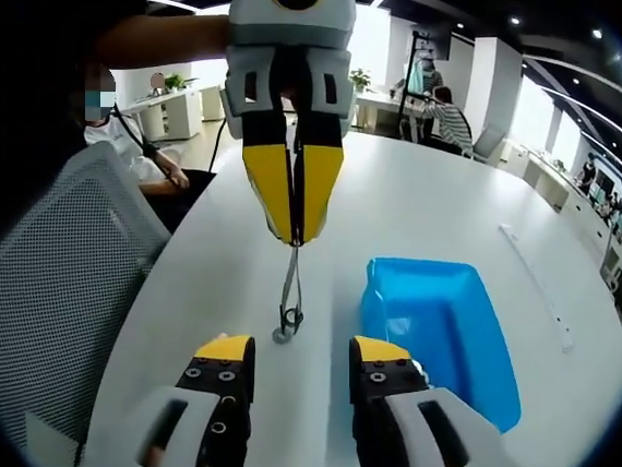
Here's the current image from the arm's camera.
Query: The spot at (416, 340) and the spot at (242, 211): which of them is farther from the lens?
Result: spot at (242, 211)
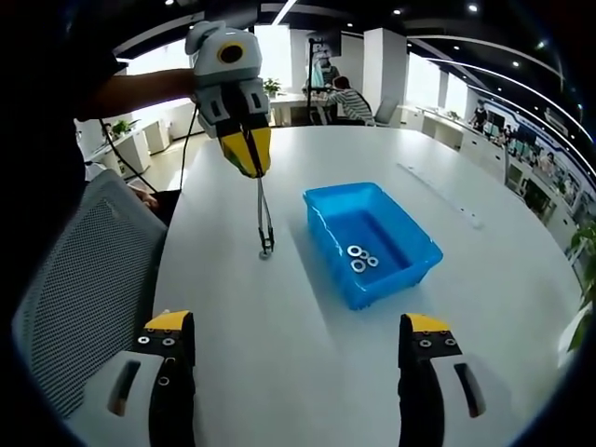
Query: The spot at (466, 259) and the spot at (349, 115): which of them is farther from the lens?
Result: spot at (349, 115)
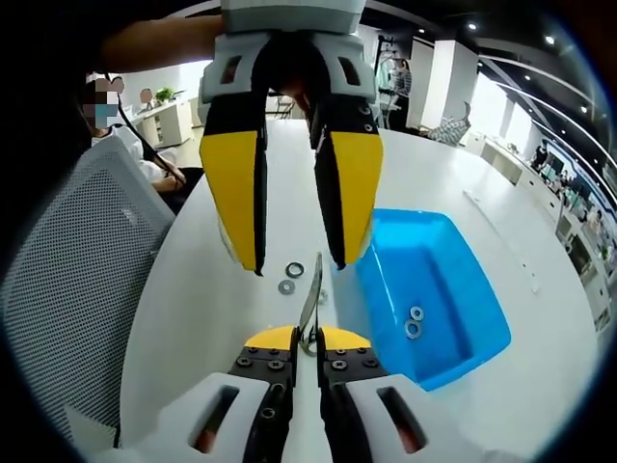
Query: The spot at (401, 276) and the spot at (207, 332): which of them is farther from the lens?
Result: spot at (401, 276)
